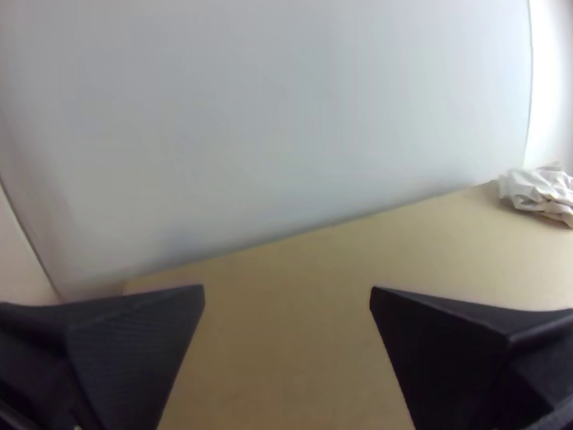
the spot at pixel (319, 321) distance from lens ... 42.8 cm
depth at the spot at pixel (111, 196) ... 57.6 cm
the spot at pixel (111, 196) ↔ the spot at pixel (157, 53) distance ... 34.0 cm
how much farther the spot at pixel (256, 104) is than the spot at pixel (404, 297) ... 49.8 cm
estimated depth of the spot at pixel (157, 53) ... 46.2 cm
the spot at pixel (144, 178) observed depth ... 58.1 cm
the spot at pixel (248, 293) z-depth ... 50.0 cm
